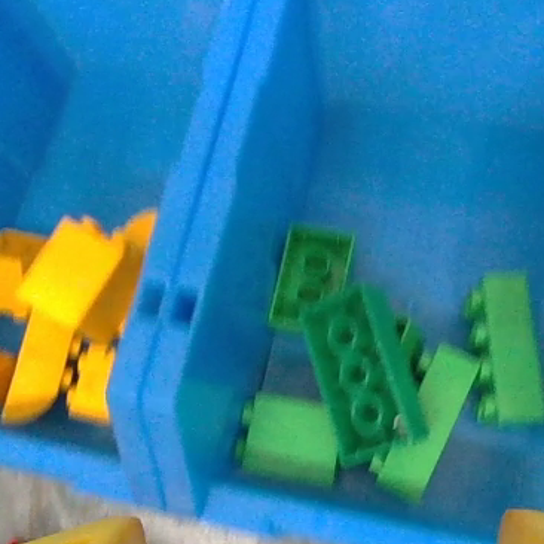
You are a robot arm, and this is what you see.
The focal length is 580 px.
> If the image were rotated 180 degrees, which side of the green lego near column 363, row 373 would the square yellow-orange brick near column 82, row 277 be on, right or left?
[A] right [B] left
[A] right
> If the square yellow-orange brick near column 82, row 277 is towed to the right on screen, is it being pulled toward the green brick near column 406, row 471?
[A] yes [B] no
[A] yes
